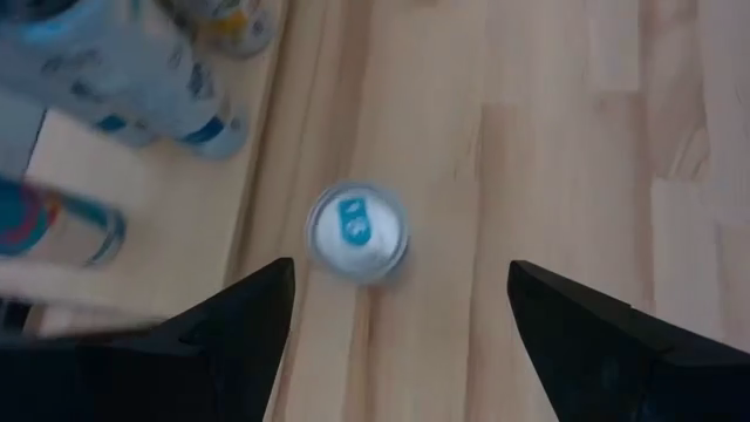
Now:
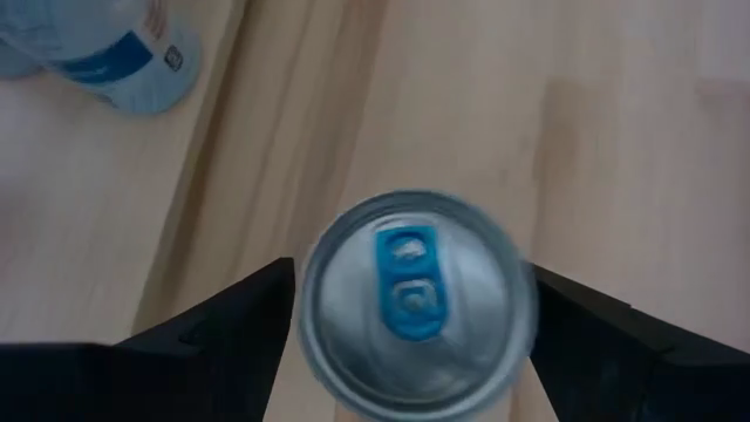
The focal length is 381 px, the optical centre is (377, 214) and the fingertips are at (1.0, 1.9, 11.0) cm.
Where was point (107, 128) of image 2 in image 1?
[195, 169]
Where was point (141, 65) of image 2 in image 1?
[218, 131]
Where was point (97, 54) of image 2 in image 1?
[199, 130]
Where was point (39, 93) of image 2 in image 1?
[154, 153]
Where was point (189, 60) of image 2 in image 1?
[243, 122]
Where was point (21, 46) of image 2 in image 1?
[162, 130]
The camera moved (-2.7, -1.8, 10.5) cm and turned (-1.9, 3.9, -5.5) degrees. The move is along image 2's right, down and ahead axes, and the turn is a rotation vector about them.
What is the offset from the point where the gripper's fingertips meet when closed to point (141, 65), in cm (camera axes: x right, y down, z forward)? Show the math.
Same point in image 1: (218, 131)
Lens distortion: small
Without the rotation = (218, 131) rotated by (1.9, -3.9, 5.5) degrees = (195, 98)
Disparity in x = 195 - 141 = 54 px
Pixels from centre = 195 - 377 = -182 px
Depth = (focal length * move right - pixels from centre * move ahead) / disparity = (381 * (-2.7) - (-182) * 10.5) / 54 = (-1028.7 - (-1911)) / 54 = 882.3 / 54 = 16.3 cm
Right of the camera ~ -10.2 cm
Down from the camera ~ -6.5 cm
Offset = (right, down, depth) - fingertips = (-10.2, -6.5, 16.3) - (1.0, 1.9, 11.0) = (-11.2, -8.4, 5.3) cm
Between the fingers? no
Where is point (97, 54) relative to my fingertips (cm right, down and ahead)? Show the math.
Same point in image 1: (199, 130)
Lens distortion: small
Without the rotation = (199, 130) rotated by (1.9, -3.9, 5.5) degrees = (175, 95)
Disparity in x = 175 - 97 = 78 px
Pixels from centre = 175 - 377 = -202 px
Depth = (focal length * move right - pixels from centre * move ahead) / disparity = (381 * (-2.7) - (-202) * 10.5) / 78 = (-1028.7 - (-2121)) / 78 = 1092.3 / 78 = 14.0 cm
Right of the camera ~ -10.4 cm
Down from the camera ~ -6.0 cm
Offset = (right, down, depth) - fingertips = (-10.4, -6.0, 14.0) - (1.0, 1.9, 11.0) = (-11.4, -7.9, 3.0) cm
Between the fingers? no
